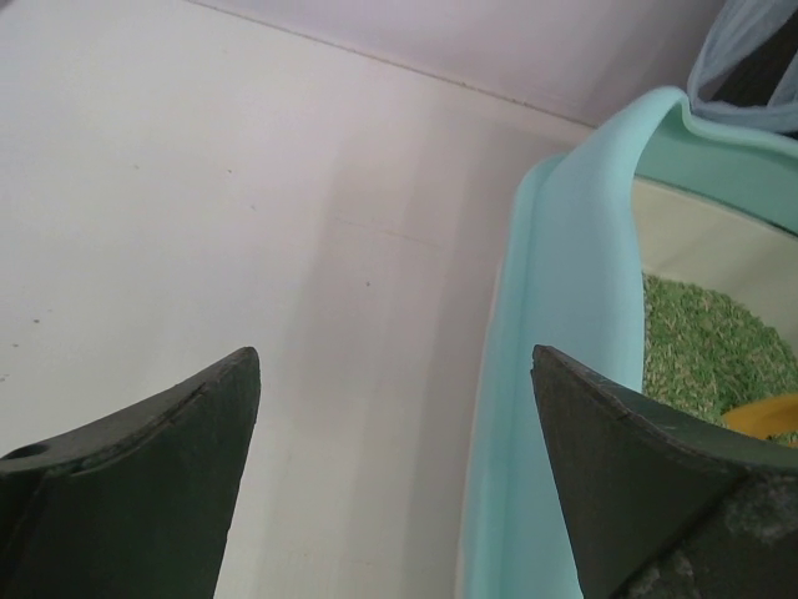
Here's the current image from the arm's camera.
Is 0.62 meters more than the distance from the fingertips to the litter box at x=671, y=194? Return a boolean.

True

Is it a move to the right to line the TCP up with the yellow-orange slotted plastic scoop at x=771, y=417? Return a boolean.

True

How much more forward travel do the fingers need to be level with the yellow-orange slotted plastic scoop at x=771, y=417 in meters?

0.068

